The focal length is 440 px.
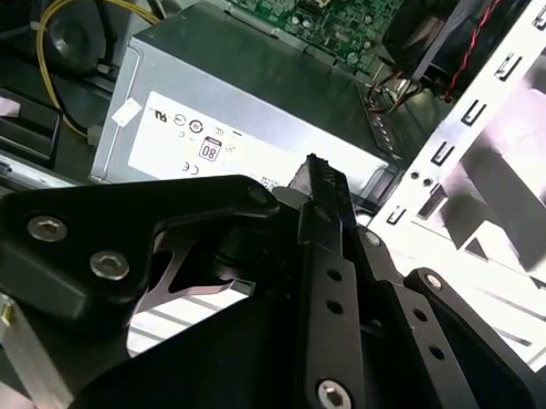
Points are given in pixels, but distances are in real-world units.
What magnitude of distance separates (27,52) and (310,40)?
0.213 metres

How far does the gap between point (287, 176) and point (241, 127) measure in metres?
0.034

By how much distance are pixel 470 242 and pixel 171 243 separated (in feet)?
1.167

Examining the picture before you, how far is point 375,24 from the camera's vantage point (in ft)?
1.028

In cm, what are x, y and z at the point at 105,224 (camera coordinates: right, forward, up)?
(-3.2, 8.3, -0.4)

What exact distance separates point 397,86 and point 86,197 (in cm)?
25.2

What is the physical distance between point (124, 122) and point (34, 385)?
161 mm

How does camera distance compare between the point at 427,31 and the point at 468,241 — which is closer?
the point at 427,31

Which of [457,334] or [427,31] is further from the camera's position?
[427,31]

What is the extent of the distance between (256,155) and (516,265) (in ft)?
1.106

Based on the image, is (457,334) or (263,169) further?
(263,169)

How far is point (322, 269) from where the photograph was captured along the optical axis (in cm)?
9.1

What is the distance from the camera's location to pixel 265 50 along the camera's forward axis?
290mm

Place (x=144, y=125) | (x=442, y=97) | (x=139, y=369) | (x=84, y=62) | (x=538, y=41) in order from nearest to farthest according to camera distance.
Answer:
1. (x=139, y=369)
2. (x=538, y=41)
3. (x=144, y=125)
4. (x=442, y=97)
5. (x=84, y=62)

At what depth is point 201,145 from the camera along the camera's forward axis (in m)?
0.217

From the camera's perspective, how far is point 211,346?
73mm

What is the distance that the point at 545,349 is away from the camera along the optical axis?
0.490m

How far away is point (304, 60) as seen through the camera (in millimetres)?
317

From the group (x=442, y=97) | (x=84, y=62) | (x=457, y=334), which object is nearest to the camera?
(x=457, y=334)

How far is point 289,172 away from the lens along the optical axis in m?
0.221

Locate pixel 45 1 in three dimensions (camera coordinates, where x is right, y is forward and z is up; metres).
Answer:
(-0.166, 0.325, 0.148)

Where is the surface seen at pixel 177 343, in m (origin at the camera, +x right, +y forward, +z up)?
(-0.016, 0.071, -0.023)

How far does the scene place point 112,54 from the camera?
0.347 m
